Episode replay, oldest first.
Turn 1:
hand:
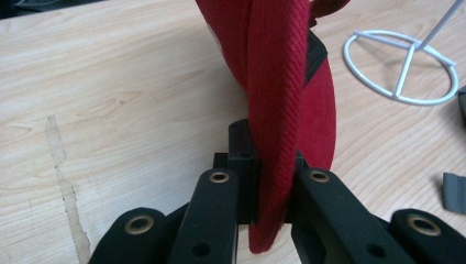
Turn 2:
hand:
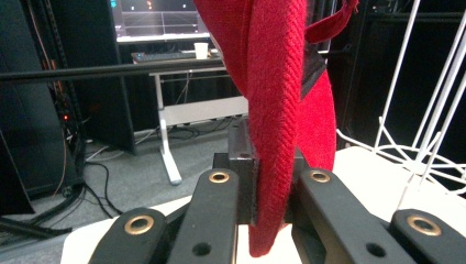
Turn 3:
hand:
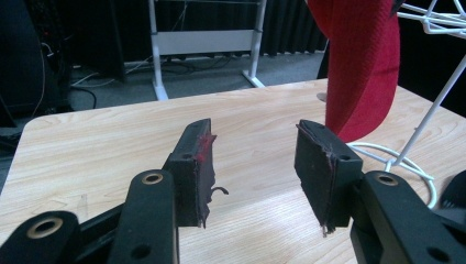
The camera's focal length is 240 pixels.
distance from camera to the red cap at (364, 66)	11.1 cm
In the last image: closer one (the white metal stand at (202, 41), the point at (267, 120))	the point at (267, 120)
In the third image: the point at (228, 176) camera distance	30.8 cm
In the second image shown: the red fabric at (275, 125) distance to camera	7.7 cm
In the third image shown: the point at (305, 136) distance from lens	9.3 cm
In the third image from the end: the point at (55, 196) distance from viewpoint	17.6 cm
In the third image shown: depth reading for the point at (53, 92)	123.8 cm
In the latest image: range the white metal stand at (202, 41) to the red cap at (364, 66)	163.2 cm
